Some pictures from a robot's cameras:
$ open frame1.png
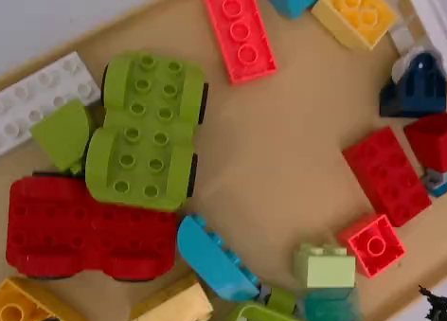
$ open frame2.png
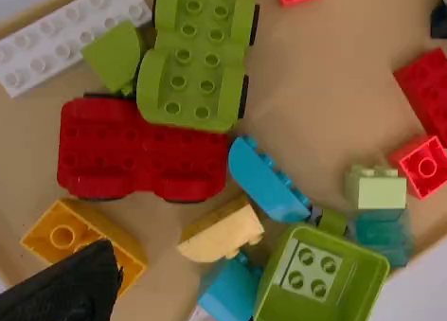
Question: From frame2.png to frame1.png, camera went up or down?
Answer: Up.

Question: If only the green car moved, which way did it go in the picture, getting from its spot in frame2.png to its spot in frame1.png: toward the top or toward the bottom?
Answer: Toward the bottom.

